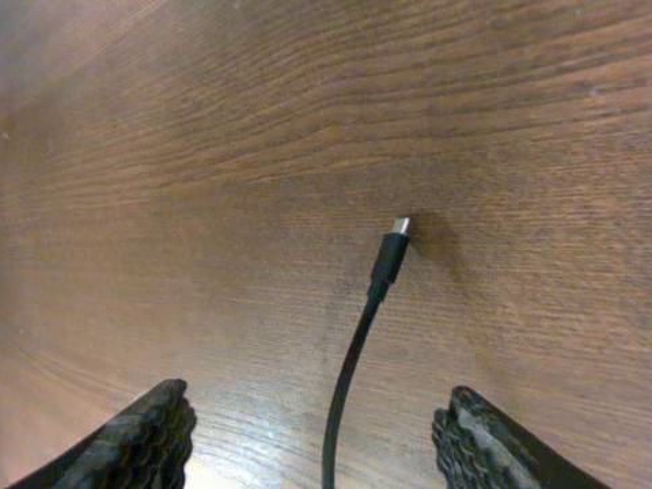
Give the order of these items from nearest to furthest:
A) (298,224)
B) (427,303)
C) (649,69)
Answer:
(649,69) → (427,303) → (298,224)

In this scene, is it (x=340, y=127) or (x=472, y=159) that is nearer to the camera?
(x=472, y=159)

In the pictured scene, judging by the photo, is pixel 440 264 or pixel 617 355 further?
pixel 440 264

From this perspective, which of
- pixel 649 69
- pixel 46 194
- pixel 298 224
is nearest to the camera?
pixel 649 69

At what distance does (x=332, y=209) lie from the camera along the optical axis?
0.623 ft

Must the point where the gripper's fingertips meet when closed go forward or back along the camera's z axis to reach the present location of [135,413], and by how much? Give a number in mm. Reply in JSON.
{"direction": "back", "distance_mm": 20}

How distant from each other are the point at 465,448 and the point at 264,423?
178 mm

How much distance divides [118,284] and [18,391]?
0.369 m

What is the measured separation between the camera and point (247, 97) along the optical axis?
0.701 ft

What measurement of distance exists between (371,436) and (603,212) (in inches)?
5.06

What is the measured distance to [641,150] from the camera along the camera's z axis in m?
0.119

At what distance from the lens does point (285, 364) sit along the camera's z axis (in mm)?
222

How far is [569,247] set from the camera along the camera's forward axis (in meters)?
0.133

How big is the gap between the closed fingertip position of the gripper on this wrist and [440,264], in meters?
0.084

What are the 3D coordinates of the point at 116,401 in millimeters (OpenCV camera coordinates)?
(-175, 131, 363)

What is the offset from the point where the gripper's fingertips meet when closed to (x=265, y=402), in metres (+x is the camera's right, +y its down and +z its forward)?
(-0.031, 0.050, 0.142)

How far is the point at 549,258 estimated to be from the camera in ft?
0.451

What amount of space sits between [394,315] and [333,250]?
0.039 metres

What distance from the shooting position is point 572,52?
0.126m

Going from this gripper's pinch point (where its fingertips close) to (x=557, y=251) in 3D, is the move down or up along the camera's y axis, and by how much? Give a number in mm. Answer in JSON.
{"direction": "up", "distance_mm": 32}

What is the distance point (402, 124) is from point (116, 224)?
0.243m

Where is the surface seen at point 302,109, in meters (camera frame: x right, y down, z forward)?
(-0.010, -0.059, 0.192)

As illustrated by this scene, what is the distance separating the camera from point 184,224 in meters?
0.263

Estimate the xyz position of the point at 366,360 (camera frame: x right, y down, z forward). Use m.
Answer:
(0.017, 0.050, 0.189)

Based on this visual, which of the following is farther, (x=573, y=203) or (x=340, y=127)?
(x=340, y=127)

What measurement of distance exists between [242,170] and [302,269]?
61mm

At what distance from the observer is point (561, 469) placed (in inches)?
2.34
